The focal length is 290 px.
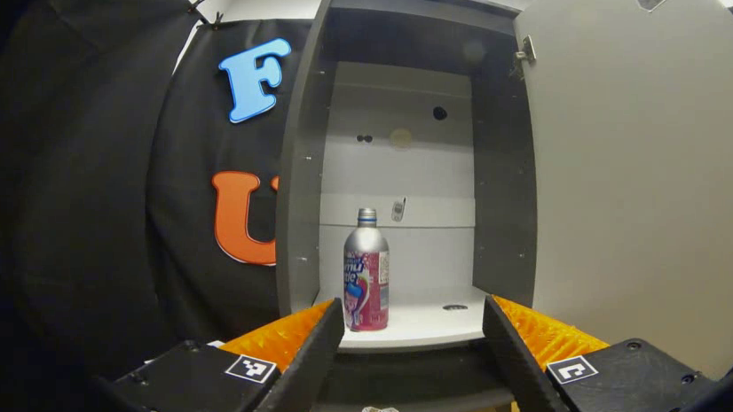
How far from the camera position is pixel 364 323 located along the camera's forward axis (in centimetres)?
35.5

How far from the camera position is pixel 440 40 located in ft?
1.411

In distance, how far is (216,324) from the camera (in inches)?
28.24

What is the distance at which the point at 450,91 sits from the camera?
58.8 cm

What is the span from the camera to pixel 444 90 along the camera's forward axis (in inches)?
23.13

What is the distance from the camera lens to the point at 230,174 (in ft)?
2.452

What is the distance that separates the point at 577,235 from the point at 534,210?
0.099 metres

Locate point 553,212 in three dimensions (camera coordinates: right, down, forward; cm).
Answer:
(23.6, 1.5, 30.6)

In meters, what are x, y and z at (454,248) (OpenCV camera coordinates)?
(0.184, 0.106, 0.578)

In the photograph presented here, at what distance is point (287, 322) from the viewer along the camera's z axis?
12.7cm

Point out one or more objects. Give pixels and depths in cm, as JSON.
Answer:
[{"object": "pink label", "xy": [367, 271], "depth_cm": 35.1}]

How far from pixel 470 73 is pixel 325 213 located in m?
0.490

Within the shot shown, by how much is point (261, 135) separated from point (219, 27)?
1.954 ft

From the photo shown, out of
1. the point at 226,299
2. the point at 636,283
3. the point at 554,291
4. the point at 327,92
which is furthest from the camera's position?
the point at 226,299

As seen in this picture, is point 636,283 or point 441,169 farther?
point 441,169

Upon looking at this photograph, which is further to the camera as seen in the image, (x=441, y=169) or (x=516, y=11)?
(x=441, y=169)

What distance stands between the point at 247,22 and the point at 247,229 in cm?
84.7

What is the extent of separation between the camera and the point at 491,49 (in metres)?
0.424
